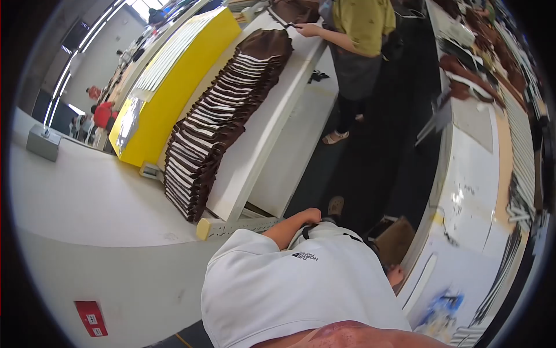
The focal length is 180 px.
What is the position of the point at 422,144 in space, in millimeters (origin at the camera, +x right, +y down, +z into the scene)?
(1140, -193, 1116)

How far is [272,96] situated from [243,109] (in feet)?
0.472

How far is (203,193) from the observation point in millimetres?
629

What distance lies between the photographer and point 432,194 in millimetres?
601

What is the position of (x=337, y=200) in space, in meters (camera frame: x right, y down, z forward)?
(0.411, 0.241, 1.279)

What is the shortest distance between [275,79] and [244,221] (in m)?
0.631

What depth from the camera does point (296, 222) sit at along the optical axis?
57.4 cm

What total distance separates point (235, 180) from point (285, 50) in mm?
603

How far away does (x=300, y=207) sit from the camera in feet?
4.325

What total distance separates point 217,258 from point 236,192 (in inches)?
15.95

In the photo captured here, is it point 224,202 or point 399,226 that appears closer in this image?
point 224,202

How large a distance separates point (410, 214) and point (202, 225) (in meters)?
1.763

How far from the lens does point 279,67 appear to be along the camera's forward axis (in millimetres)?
676

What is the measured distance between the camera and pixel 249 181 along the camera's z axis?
2.230ft

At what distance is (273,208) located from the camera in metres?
1.244

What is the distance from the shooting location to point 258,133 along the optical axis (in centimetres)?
68.5

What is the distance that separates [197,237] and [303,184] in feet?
3.017

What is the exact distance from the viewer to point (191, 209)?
649 millimetres

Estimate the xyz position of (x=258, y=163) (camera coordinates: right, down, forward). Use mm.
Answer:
(-93, -17, 684)

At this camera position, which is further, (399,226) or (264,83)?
(399,226)
